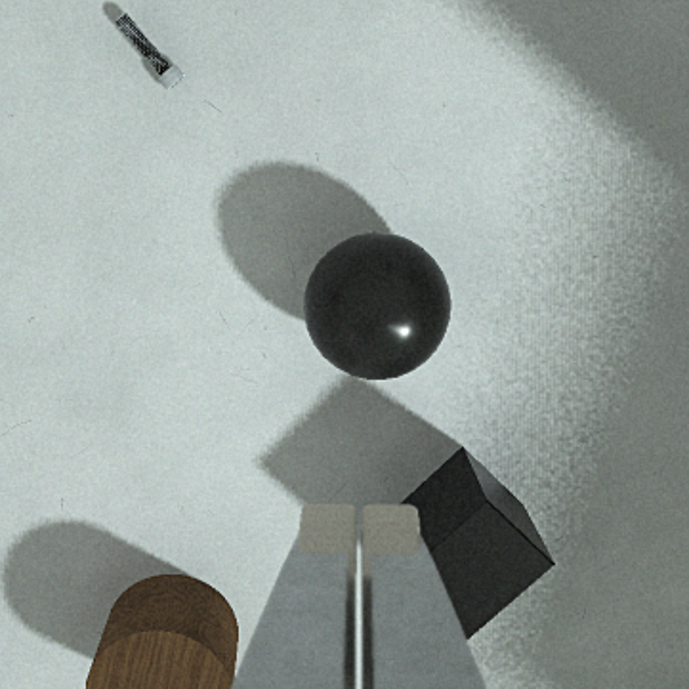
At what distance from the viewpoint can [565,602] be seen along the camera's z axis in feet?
1.480

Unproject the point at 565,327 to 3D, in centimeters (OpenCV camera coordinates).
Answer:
(9.3, -0.7, 41.8)

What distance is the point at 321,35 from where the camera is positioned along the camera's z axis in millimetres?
383

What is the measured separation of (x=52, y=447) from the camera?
42.1 cm

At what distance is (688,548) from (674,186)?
0.163m

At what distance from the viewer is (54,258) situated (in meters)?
0.400

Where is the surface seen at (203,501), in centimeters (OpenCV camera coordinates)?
(-6.2, 6.9, 43.0)

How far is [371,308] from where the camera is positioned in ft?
1.161

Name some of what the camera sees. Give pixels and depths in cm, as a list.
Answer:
- block (478, 539): 37.7 cm
- ball (376, 306): 35.4 cm
- cylinder (163, 667): 39.6 cm
- bolt (149, 52): 37.5 cm

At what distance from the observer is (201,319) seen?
0.409 meters

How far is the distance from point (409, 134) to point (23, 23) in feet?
0.506

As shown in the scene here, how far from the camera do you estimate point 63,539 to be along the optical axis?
1.416 feet

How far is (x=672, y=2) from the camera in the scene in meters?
0.387
